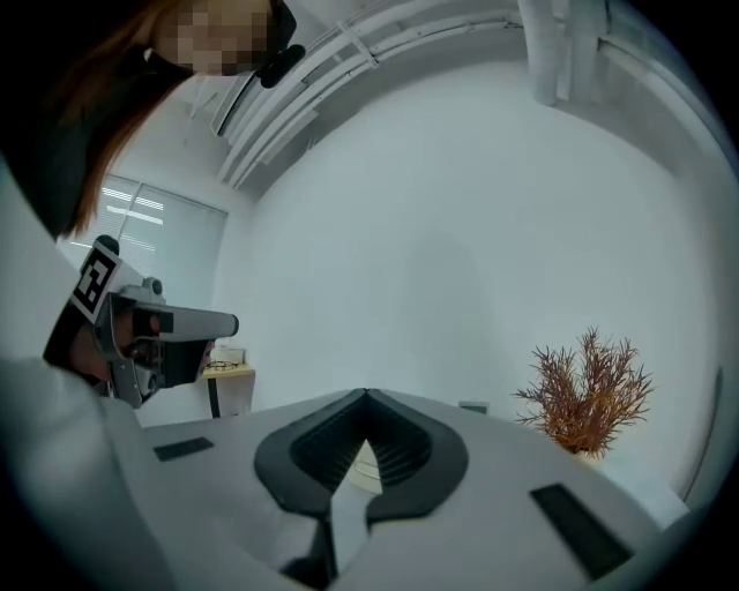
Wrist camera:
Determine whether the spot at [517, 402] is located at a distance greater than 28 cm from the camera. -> Yes.
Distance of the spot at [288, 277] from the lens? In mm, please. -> Approximately 1045 mm.
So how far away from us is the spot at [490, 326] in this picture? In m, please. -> Approximately 0.442 m.
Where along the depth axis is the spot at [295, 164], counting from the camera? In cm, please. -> Approximately 133.7 cm.
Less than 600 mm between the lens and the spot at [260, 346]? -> No.
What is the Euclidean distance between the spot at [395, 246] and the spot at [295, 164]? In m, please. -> Approximately 1.507 m.
